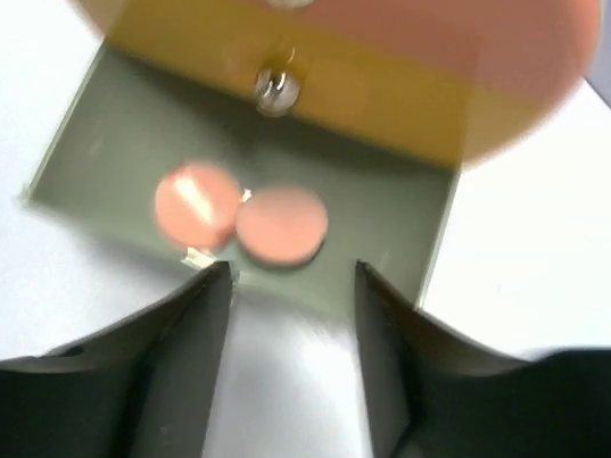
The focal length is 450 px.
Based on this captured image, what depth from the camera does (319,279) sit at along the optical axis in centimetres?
32.6

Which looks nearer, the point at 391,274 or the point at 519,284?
the point at 391,274

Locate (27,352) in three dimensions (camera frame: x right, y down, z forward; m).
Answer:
(-0.189, 0.084, 0.304)

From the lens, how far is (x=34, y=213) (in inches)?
12.53

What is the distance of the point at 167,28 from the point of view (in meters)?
0.206

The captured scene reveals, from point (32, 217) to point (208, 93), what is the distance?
0.508 ft

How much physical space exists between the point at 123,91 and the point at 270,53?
114 mm

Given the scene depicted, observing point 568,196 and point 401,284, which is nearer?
point 401,284

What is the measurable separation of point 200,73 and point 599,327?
13.43 inches

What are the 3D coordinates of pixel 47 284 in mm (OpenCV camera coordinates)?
(-181, 39, 312)

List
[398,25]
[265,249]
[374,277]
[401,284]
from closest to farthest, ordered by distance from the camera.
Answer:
[374,277], [398,25], [401,284], [265,249]

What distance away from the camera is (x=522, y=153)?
35.7 centimetres

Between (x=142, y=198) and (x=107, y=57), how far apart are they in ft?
0.288

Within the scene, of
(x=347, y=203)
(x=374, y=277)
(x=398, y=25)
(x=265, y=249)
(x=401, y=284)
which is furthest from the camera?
(x=347, y=203)

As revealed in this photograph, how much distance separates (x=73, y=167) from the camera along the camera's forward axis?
0.811 feet

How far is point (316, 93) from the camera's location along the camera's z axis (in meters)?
0.215

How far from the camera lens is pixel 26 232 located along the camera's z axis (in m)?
0.316

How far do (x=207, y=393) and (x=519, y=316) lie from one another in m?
0.292

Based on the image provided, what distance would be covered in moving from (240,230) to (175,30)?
0.416 feet

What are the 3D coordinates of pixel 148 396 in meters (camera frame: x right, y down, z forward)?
(-0.025, 0.027, 0.071)

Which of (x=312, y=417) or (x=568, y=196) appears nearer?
(x=312, y=417)

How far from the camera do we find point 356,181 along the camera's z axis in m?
0.309

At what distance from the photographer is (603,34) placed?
0.376m
